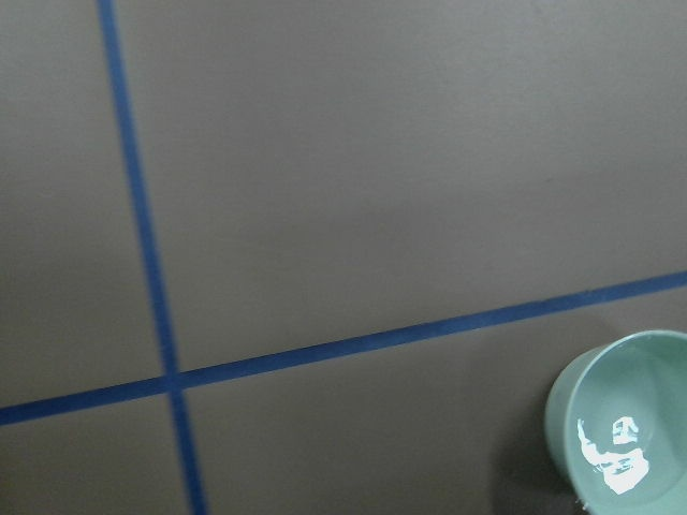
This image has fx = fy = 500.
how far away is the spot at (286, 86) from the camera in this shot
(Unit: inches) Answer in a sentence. Along the camera's viewing axis, the spot at (286, 86) is 12.4 inches out.
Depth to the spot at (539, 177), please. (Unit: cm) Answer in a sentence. The spot at (539, 177) appears at a camera distance of 32.7 centimetres.
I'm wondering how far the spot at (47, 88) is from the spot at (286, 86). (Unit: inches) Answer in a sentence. The direct distance between the spot at (286, 86) and the spot at (47, 88) works out to 5.6 inches.
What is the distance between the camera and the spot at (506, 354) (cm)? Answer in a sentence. In camera coordinates, the spot at (506, 354) has a depth of 31.4 centimetres.
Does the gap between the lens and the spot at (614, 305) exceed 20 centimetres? Yes
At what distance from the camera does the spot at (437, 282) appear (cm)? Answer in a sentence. The camera is separated from the spot at (437, 282) by 31.4 centimetres.
